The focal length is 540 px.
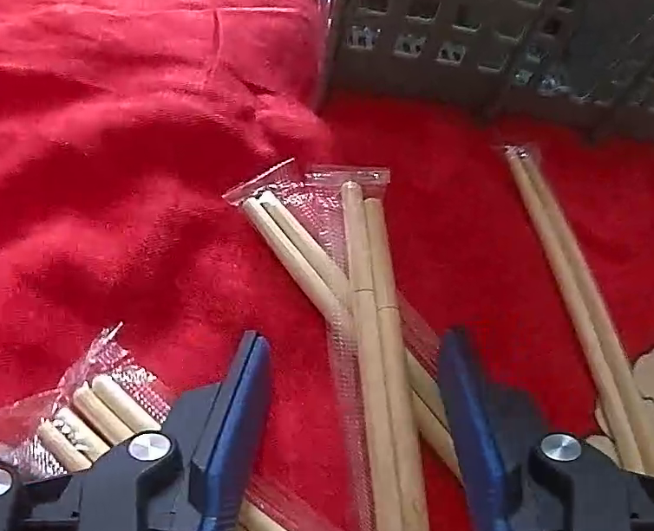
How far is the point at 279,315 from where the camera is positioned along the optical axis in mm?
127

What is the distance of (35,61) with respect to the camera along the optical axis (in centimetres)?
13.7

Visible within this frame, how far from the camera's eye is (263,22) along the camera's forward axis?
166mm

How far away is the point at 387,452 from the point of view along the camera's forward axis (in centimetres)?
11.3

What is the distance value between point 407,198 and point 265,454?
79mm

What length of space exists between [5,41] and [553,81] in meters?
0.185

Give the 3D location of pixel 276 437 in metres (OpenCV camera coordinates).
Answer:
(-0.011, 0.038, 0.114)

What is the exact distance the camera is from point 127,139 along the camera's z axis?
132mm

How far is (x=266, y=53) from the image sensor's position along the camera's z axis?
6.32 inches

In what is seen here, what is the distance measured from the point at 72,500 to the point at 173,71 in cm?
11.9

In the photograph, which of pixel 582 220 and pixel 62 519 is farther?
pixel 582 220

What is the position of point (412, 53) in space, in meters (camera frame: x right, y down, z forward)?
(0.026, -0.064, 0.152)

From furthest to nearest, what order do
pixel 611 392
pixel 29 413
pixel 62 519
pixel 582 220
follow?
pixel 582 220
pixel 611 392
pixel 29 413
pixel 62 519

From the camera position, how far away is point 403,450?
114 millimetres

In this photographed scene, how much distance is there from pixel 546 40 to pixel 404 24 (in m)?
0.046

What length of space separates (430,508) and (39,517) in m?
0.083

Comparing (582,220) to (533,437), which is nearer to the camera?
(533,437)

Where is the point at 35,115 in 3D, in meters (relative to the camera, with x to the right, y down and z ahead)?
(-0.084, -0.041, 0.132)

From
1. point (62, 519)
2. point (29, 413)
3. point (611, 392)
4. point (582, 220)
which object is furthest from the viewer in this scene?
point (582, 220)

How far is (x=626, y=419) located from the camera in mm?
128

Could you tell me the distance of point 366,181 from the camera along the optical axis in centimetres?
14.6

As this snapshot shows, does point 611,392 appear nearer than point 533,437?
No
